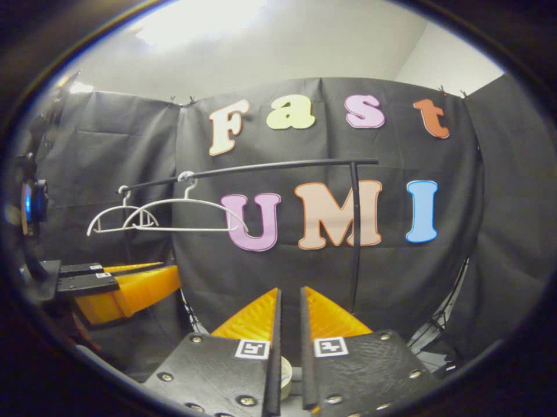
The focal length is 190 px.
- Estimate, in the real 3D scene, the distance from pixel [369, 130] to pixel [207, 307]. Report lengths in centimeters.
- About 133.7 centimeters.
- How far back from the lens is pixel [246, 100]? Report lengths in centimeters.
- It's 88.3 centimeters away.
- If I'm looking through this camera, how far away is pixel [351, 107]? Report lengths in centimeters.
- That's 70.6 centimeters.
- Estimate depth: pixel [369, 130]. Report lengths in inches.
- Around 26.8 inches.
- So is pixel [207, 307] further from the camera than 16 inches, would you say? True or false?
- true
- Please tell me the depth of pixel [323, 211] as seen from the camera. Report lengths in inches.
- The camera is 28.2 inches from pixel [323, 211].
